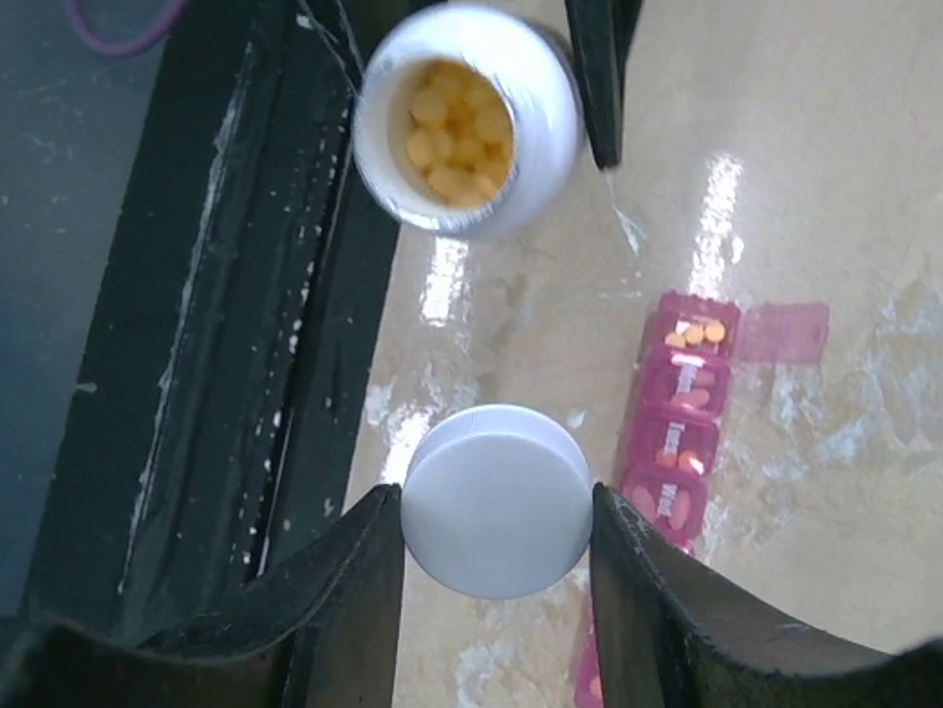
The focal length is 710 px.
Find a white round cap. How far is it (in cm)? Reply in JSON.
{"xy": [497, 488], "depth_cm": 13.7}
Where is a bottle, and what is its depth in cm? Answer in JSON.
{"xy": [494, 44], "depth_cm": 14.5}
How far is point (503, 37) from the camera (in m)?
0.15
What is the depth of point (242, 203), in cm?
37.5
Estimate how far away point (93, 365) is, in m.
0.37
